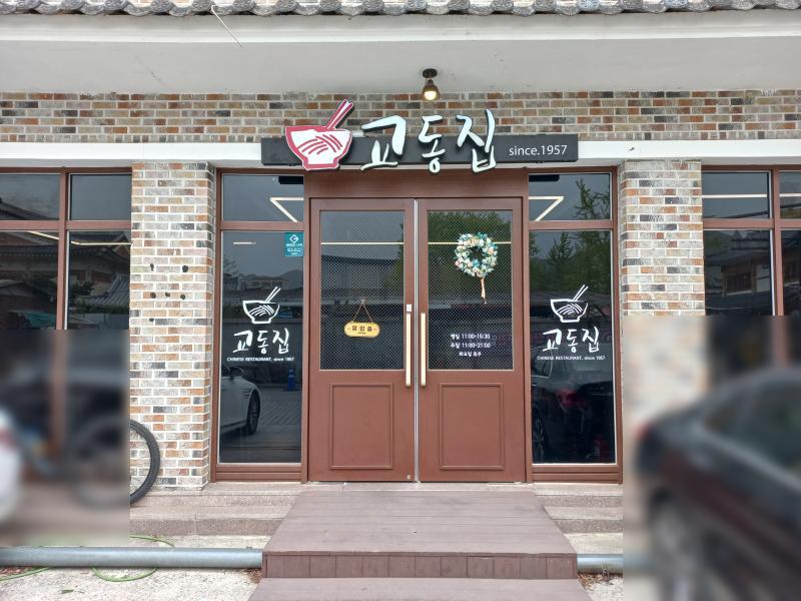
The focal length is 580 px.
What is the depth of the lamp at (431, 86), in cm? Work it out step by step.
Edges: (428, 68), (431, 101)
Physical size ≈ 24.3 cm
Apparent size = √((431 − 428)² + (101 − 68)²) = 33 px
Distance = focal length × physical size ÷ apparent size = 580 × 24.3 ÷ 33 = 427.1 cm
